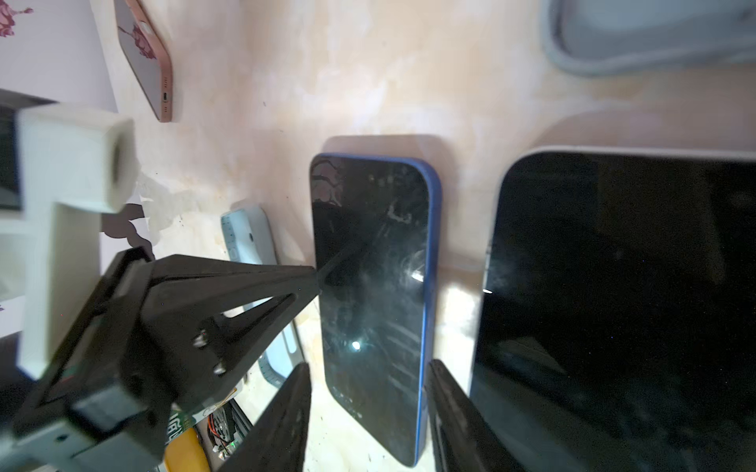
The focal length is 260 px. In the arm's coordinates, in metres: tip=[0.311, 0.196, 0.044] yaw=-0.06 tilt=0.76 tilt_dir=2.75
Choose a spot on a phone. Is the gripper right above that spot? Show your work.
Phone: at (376, 197)
Spot straight below the gripper: (411, 341)
Error right in the picture ~ -0.018 m
Error up in the picture ~ 0.056 m
Picture right, in the arm's axes = (cos(yaw), sin(yaw)) = (cos(-0.06), sin(-0.06)) = (0.998, -0.060)
Picture up, in the arm's axes = (-sin(yaw), cos(yaw)) = (0.060, 0.998)
Move = error right * picture right + error up * picture up = -0.018 * (0.998, -0.060) + 0.056 * (0.060, 0.998) = (-0.015, 0.057) m
Goal = tip + move = (0.311, 0.196) + (-0.015, 0.057) = (0.296, 0.253) m
Length of the move = sqrt((-0.015)**2 + 0.057**2) = 0.059 m
Lined up (within 0.02 m)? 0.059 >= 0.02, so no
